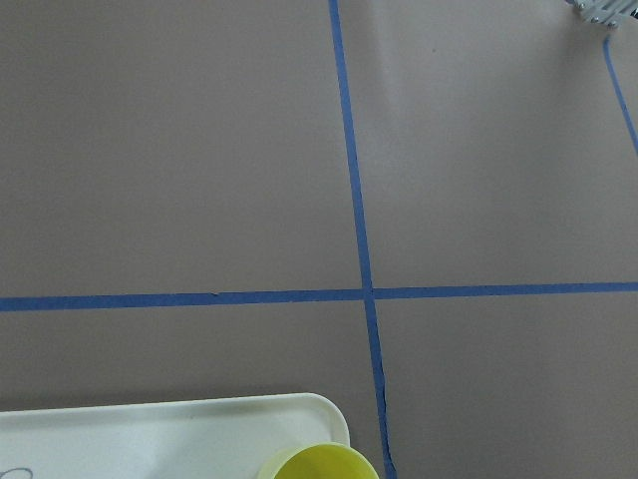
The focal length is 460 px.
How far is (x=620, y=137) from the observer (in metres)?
0.581

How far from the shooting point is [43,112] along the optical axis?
1.239 ft

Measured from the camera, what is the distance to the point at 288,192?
420 millimetres

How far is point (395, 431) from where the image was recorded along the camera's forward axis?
38.0cm

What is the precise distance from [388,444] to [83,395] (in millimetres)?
234

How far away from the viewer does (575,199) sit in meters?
0.523

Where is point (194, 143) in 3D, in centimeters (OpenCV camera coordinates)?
(-11.0, -8.7, 40.9)

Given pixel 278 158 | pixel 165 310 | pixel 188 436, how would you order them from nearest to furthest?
pixel 188 436, pixel 165 310, pixel 278 158

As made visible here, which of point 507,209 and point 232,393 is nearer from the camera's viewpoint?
point 232,393

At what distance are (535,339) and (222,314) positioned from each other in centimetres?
29.9

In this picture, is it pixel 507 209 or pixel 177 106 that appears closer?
pixel 177 106

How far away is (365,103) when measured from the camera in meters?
0.478

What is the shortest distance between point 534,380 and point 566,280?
4.58 inches

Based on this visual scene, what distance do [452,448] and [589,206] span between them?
32.1cm

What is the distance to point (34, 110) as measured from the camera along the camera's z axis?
37.6 centimetres

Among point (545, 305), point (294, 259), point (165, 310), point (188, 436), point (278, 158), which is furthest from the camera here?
point (545, 305)

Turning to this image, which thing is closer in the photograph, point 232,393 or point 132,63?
point 232,393

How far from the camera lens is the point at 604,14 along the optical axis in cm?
62.4

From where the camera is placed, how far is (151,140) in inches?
15.65

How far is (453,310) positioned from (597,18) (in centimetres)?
49.2

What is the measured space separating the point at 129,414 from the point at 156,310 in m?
0.075

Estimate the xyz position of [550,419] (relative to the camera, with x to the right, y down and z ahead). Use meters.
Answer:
(0.213, 0.163, 0.426)

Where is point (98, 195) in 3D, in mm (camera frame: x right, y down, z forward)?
(-177, -38, 370)
